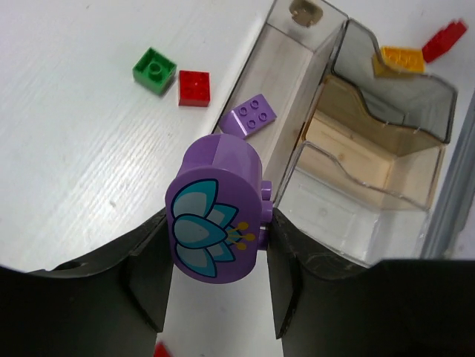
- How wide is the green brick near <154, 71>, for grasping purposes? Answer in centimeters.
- 3.5 centimeters.
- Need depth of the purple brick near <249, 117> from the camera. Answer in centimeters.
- 31.0 centimeters.
